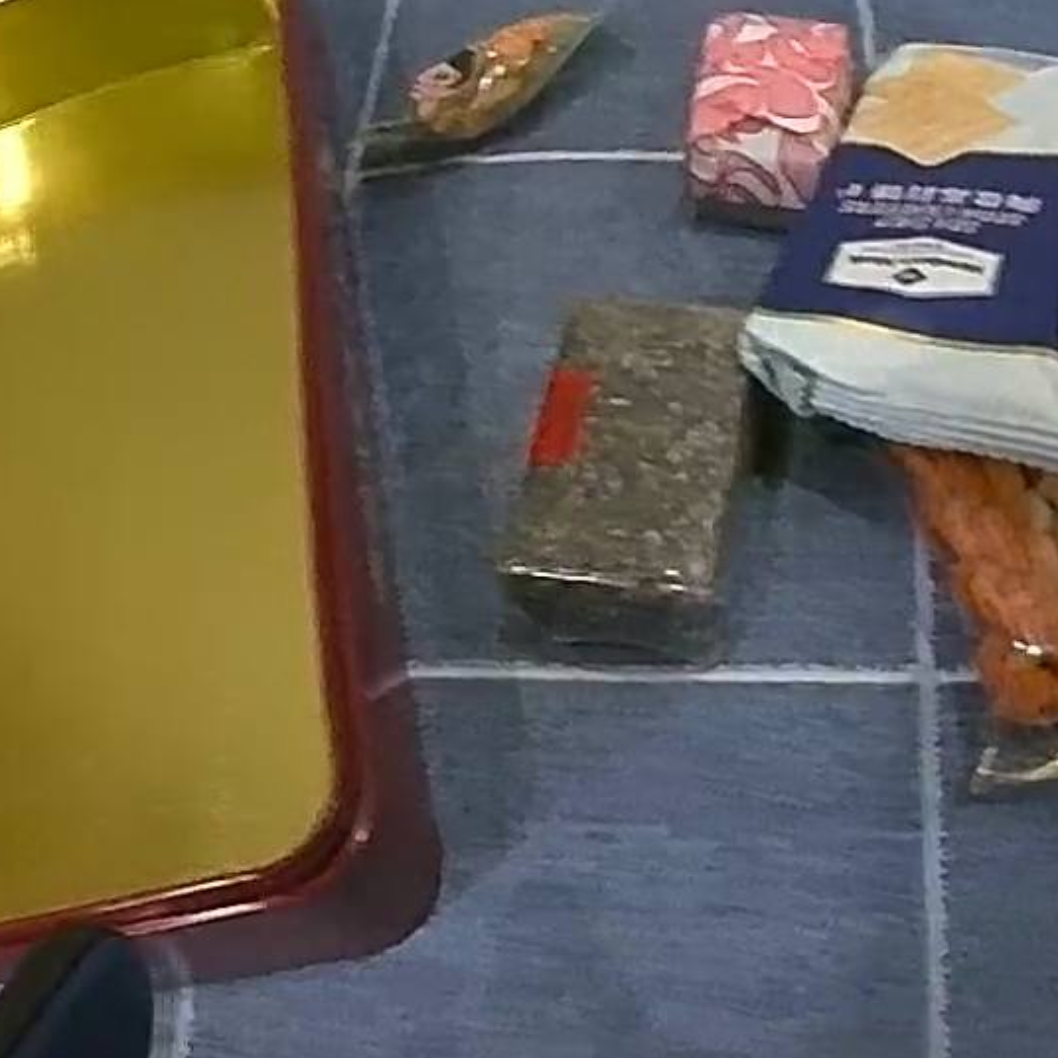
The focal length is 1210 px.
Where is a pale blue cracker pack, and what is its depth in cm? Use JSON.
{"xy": [934, 269], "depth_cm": 20.3}
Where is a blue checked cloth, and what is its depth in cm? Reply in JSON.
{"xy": [865, 980], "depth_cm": 18.5}
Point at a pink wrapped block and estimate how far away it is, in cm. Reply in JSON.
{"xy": [766, 115], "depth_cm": 23.9}
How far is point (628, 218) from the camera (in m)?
0.259
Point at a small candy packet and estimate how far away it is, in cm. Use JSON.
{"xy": [480, 85], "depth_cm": 25.7}
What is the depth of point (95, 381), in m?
0.247
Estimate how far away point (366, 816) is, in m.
0.156
